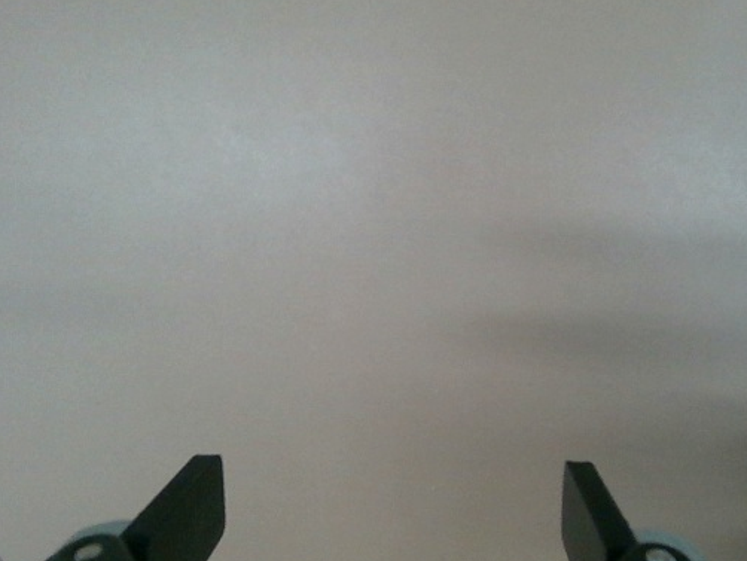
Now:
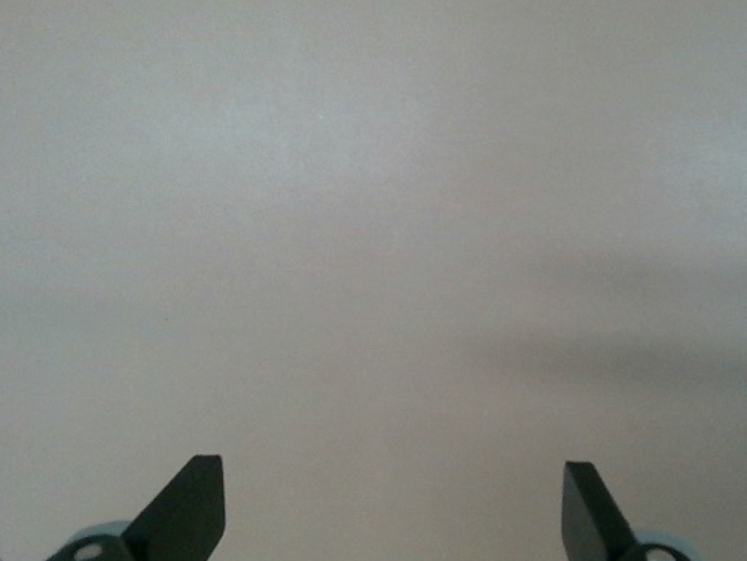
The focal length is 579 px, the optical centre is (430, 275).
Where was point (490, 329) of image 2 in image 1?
[434, 407]
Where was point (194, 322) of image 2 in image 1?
[126, 407]
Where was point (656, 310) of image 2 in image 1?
[599, 383]
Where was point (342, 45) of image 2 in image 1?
[275, 122]
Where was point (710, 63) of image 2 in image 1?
[646, 140]
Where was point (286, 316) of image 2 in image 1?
[223, 398]
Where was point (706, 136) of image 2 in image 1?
[643, 211]
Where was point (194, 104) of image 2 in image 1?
[120, 183]
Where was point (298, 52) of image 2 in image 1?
[229, 129]
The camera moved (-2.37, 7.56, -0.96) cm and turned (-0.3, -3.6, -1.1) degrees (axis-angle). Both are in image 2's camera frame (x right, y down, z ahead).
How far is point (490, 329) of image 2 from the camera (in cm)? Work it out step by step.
Same point in image 1: (434, 407)
Lens distortion: small
With the camera's turn undone = (434, 407) rotated by (0.3, 3.6, 1.1) degrees = (468, 405)
Parallax in y = 405 - 329 = 76 px
Pixels from centre = 405 - 275 = 130 px
Depth = (focal length * move down - pixels from centre * move ahead) / parallax = (579 * 7.56 - 130 * (-0.96)) / 76 = (4377.24 - (-124.8)) / 76 = 4502.04 / 76 = 59.2 cm
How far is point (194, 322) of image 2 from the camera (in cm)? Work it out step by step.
Same point in image 1: (126, 407)
Lens distortion: small
With the camera's turn undone = (126, 407) rotated by (0.3, 3.6, 1.1) degrees = (169, 395)
Parallax in y = 395 - 322 = 73 px
Pixels from centre = 395 - 275 = 120 px
Depth = (focal length * move down - pixels from centre * move ahead) / parallax = (579 * 7.56 - 120 * (-0.96)) / 73 = (4377.24 - (-115.2)) / 73 = 4492.44 / 73 = 61.5 cm
